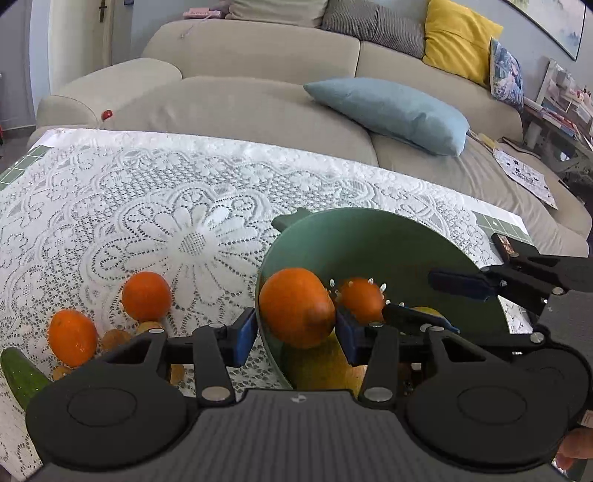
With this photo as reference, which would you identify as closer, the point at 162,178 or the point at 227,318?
the point at 227,318

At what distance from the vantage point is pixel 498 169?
2.293ft

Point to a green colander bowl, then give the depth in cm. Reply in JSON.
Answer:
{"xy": [371, 213], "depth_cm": 23.6}

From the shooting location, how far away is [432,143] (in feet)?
1.919

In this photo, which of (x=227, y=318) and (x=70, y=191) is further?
(x=70, y=191)

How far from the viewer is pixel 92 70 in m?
1.670

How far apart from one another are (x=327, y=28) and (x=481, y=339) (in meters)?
1.307

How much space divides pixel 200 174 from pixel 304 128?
0.983ft

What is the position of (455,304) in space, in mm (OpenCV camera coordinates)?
(145, 53, 221)

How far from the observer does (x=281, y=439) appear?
4.6cm

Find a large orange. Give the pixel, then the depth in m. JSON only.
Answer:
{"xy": [297, 308], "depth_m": 0.135}

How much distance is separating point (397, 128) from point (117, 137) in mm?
649

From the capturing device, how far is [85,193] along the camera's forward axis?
1.015 feet

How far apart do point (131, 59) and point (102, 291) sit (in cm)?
157.1

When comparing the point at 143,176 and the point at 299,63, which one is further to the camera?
the point at 299,63

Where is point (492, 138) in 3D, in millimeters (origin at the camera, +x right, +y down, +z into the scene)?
(985, -553, 1070)

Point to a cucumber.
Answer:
(20, 375)

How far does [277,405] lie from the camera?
0.057 m

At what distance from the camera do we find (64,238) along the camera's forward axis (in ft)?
0.808

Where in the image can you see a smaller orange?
(361, 300)

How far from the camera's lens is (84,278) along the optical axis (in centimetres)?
22.0

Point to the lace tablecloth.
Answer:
(148, 204)
